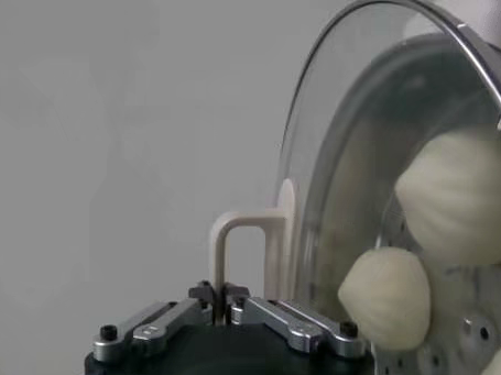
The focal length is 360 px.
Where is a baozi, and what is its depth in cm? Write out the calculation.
Pixel: (470, 191)
Endpoints: (443, 135), (490, 264)
Apparent size = sqrt((490 - 443)^2 + (264 - 135)^2) = 137 px
True size ≈ 7.3 cm
Depth = focal length * true size / apparent size = 360 * 7.3 / 137 = 19.2 cm
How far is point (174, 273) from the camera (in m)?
0.55
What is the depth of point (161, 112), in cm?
53.6
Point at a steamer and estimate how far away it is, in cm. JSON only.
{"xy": [491, 329], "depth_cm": 19.9}
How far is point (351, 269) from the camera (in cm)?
29.4
